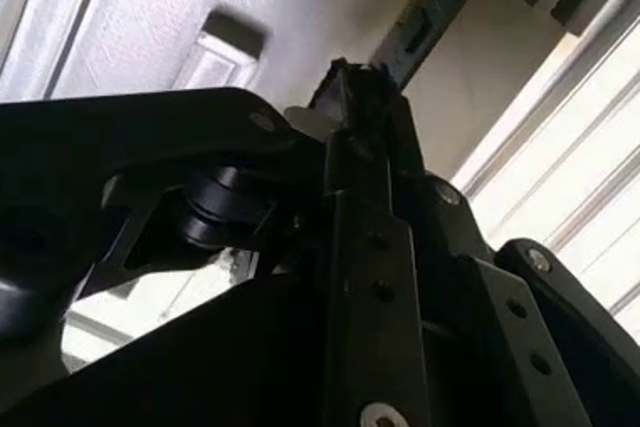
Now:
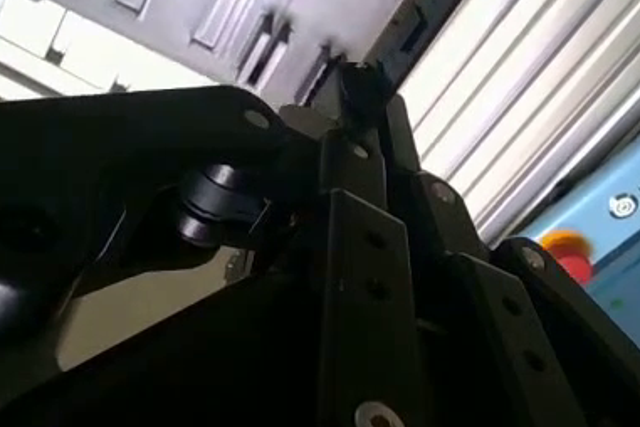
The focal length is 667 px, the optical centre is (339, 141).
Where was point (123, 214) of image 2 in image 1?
on the gripper
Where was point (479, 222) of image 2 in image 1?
hidden
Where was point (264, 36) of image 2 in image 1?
hidden
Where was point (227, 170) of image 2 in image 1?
moved
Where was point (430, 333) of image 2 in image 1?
on the gripper
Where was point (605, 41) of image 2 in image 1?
out of view
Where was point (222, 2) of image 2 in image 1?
hidden
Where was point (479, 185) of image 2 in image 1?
hidden
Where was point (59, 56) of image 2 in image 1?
out of view
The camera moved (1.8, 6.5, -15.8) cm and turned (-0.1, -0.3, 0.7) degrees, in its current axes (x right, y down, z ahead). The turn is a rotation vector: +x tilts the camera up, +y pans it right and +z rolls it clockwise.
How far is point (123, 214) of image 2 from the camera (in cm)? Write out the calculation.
In image 1: it moves with the camera, so can't triangulate
Depth by eye: about 9.2 cm
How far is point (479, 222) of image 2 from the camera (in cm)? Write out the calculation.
In image 1: hidden, so can't triangulate
Depth by eye: about 43.8 cm
